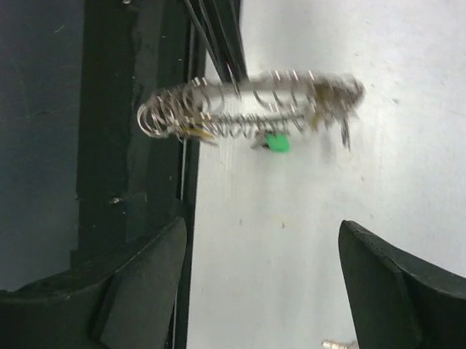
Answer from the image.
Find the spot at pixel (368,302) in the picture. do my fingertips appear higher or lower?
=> higher
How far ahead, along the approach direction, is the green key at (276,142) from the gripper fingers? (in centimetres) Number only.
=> 20.4
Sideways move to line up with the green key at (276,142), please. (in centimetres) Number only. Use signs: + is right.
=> 1.2
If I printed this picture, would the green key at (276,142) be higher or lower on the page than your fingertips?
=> higher
